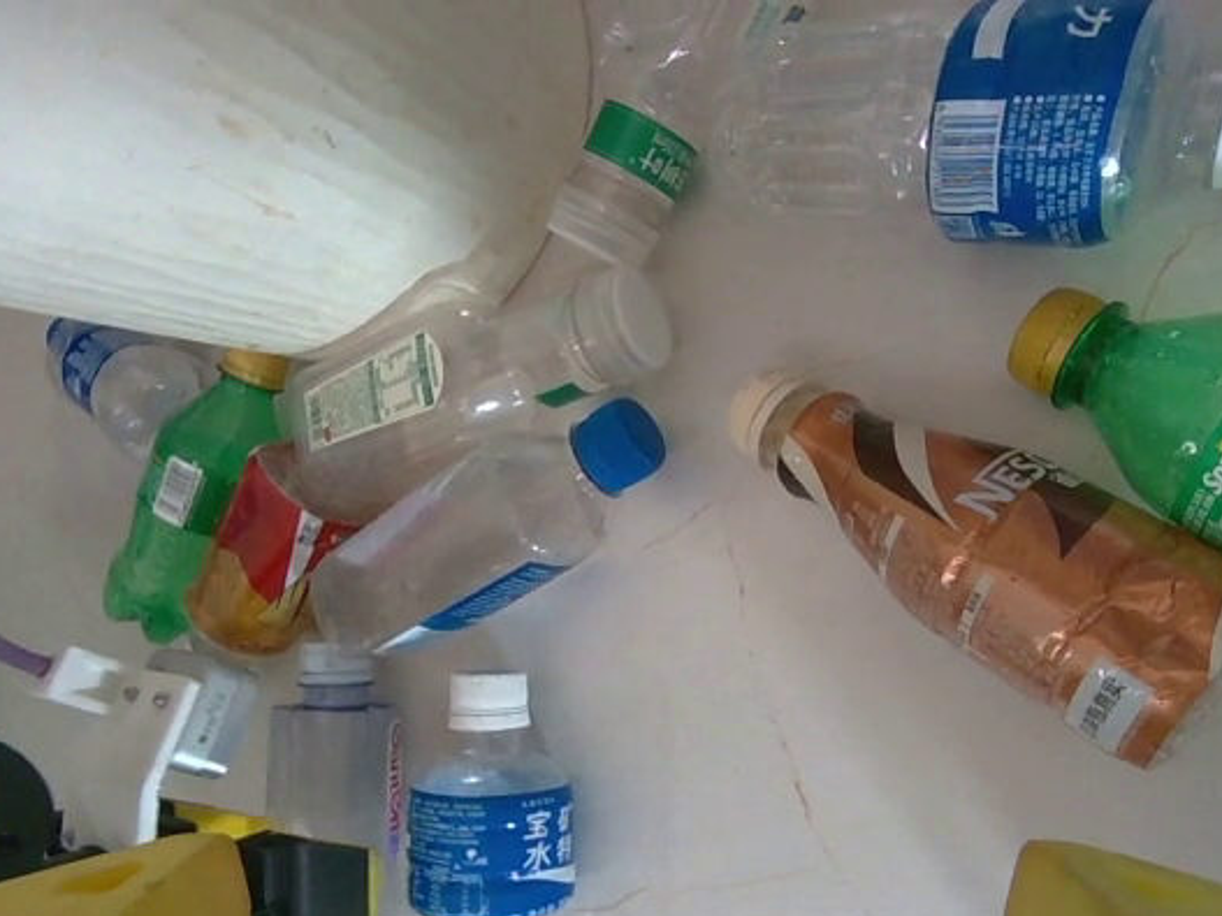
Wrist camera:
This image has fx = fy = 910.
Which way would a fan aimed from the blue cap at pixel (x=615, y=441) at the brown bottle at pixel (x=1095, y=604) push the air, left or right as seen by the camera? -> right
If I tell a helper to swap the brown bottle at pixel (x=1095, y=604) with the blue cap at pixel (x=615, y=441), in which direction would they carry the brown bottle at pixel (x=1095, y=604) across the image, left or right? -> left
For which would a laser rangefinder at the camera measure a longer light flight time: the blue cap at pixel (x=615, y=441) or the brown bottle at pixel (x=1095, y=604)? -> the blue cap
Imagine walking toward the camera from a point far beyond both objects along its line of sight. Which would you reach first, the brown bottle at pixel (x=1095, y=604) or the blue cap at pixel (x=615, y=441)? -> the blue cap
With y growing downward, would a filter keeping objects whose y is greater than the y of the yellow cap at pixel (x=1060, y=318) keep the brown bottle at pixel (x=1095, y=604)? -> yes
If this image loads line by line from the top down, which of the brown bottle at pixel (x=1095, y=604) or the blue cap at pixel (x=615, y=441) appears on screen first? -> the blue cap
